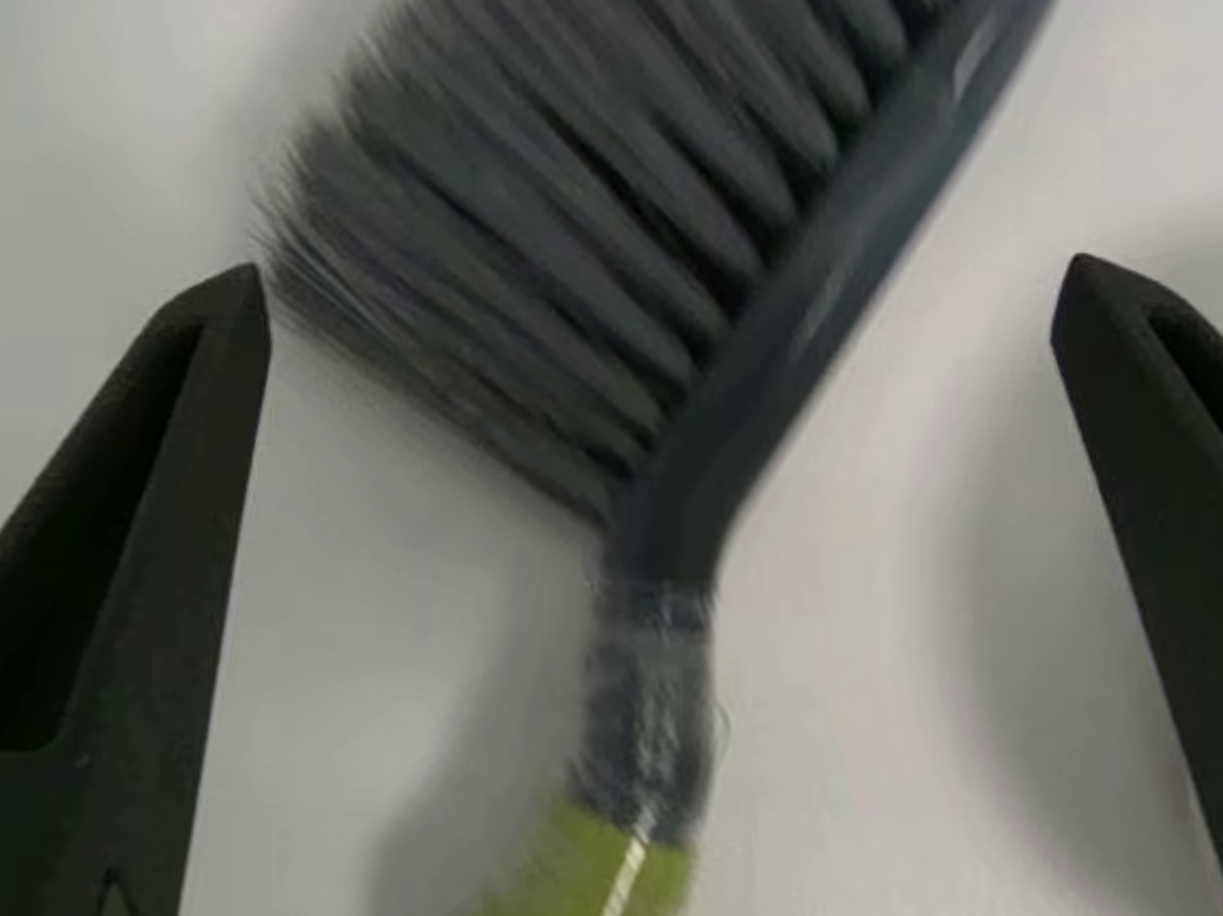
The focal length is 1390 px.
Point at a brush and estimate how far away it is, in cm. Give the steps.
Pixel: (681, 74)
Edge pixels: (283, 169), (807, 395)
Size in pixels = √((807 - 283)² + (395 - 169)²) = 571 px
True size ≈ 8.8 cm
Depth = focal length × true size / size in pixels = 1390 × 8.8 / 571 = 21.4 cm
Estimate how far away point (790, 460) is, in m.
0.22
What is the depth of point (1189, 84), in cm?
23.2
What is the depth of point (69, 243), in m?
0.23
